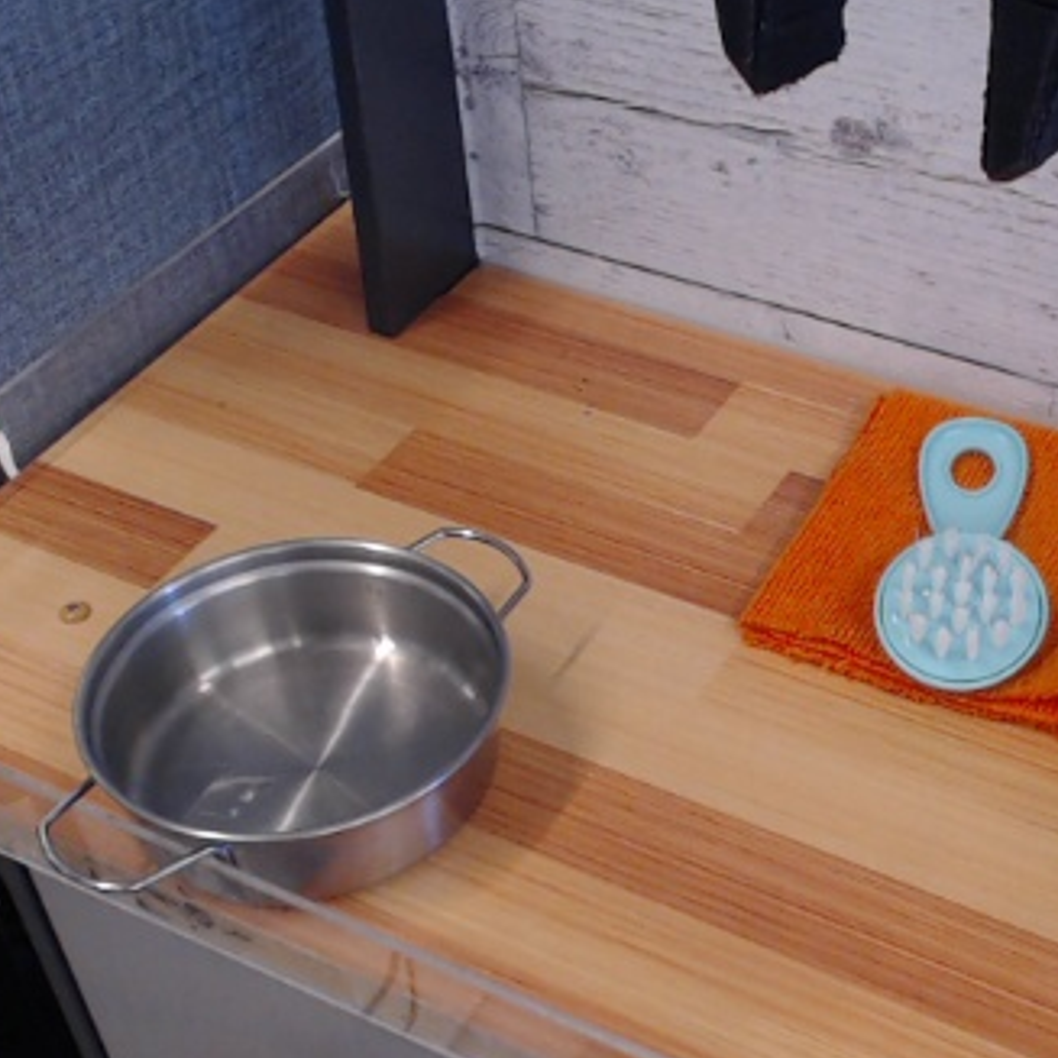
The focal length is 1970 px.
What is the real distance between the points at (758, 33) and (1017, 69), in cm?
5.9
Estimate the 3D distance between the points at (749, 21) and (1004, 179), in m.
0.057
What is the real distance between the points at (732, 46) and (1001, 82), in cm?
6.0
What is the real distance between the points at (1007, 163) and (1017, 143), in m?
0.005
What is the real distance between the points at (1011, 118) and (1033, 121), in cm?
0.4
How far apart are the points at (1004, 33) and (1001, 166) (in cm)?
2.4
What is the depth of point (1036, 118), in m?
0.324
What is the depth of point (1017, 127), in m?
0.327
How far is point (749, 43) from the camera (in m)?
0.357
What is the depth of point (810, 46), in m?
0.370
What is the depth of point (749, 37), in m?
0.356
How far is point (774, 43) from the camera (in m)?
0.362
